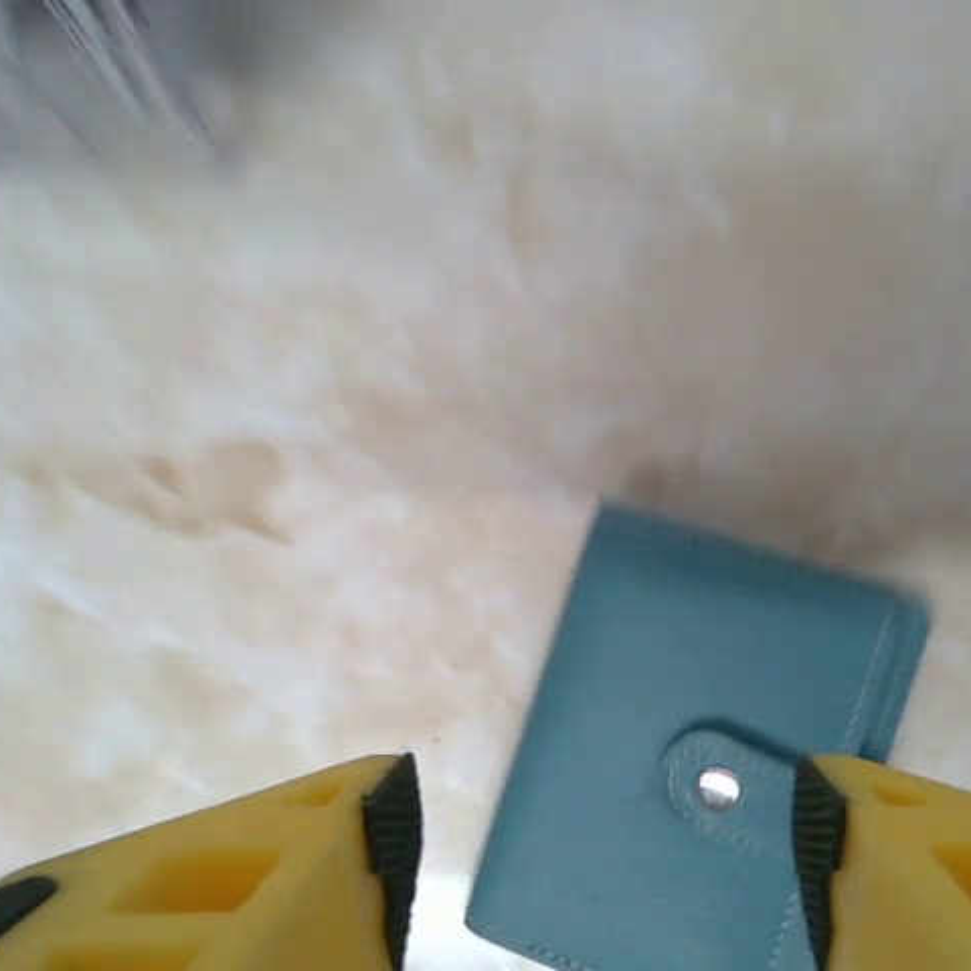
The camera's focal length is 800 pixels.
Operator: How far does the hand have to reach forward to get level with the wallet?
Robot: 7.7 cm
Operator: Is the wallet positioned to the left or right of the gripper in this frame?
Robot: right
